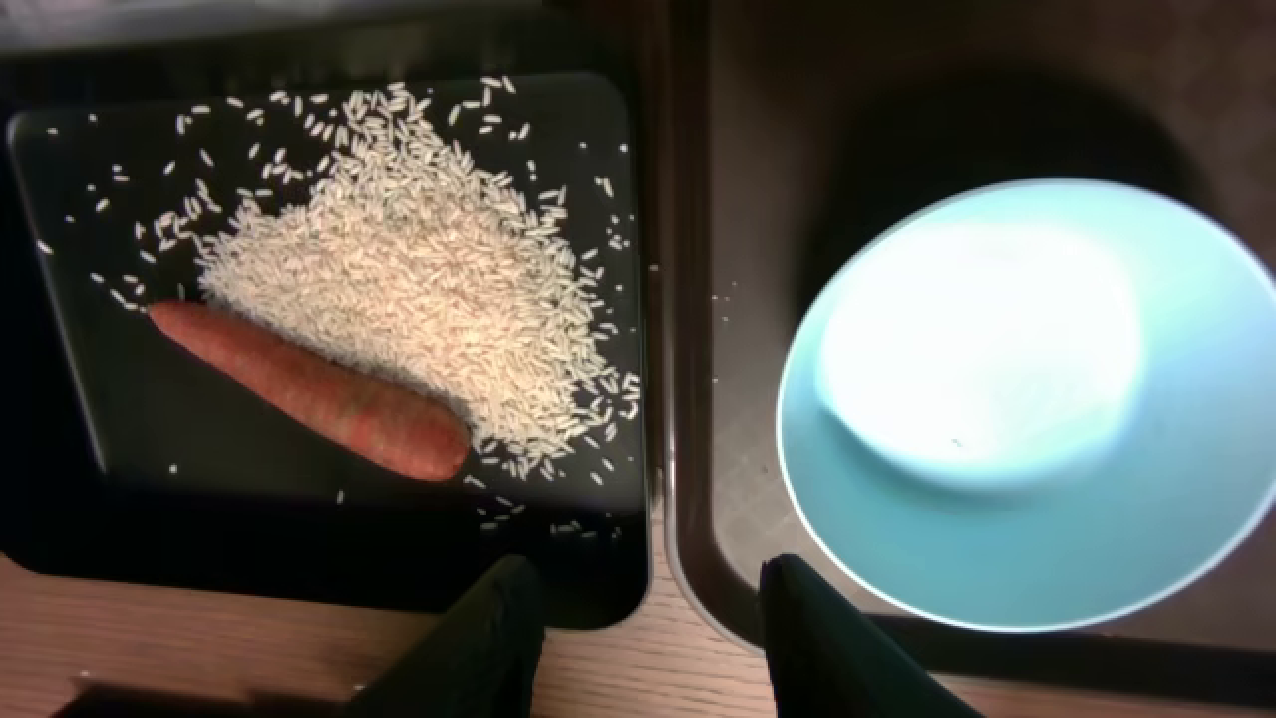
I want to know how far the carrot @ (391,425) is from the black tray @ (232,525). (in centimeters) Around 11.7 centimeters.
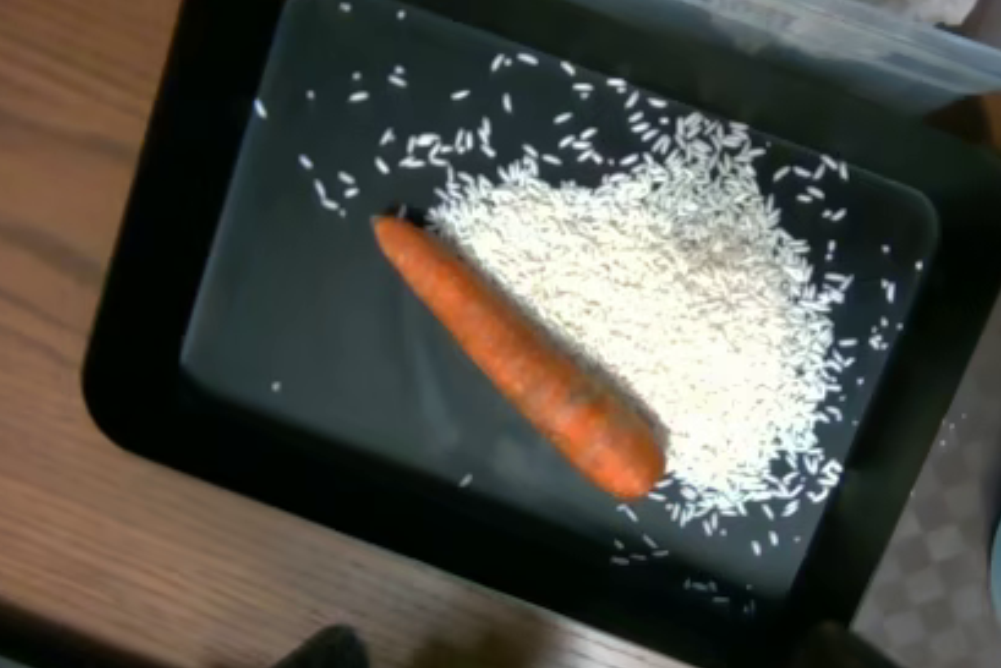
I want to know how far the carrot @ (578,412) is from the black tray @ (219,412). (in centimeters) Around 14.2 centimeters.
